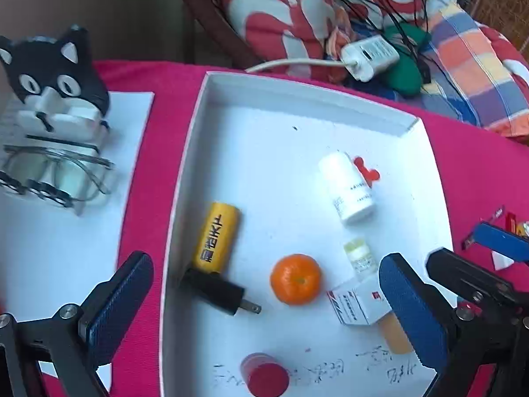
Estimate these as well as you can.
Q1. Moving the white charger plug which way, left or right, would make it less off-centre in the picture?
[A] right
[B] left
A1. [B]

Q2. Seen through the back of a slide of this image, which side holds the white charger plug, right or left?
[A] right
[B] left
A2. [B]

